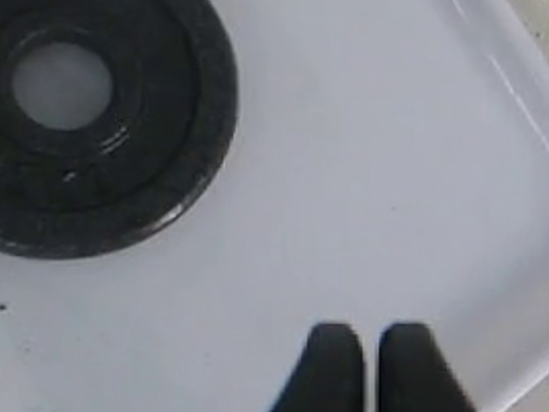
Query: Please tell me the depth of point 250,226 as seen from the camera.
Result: 0.294 metres.
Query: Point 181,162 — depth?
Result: 0.277 metres.
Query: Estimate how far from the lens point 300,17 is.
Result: 0.306 metres.
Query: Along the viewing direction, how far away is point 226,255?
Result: 0.291 metres.
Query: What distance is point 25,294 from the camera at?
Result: 0.277 metres.
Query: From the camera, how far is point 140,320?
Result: 0.283 metres.
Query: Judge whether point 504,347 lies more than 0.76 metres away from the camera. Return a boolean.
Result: False
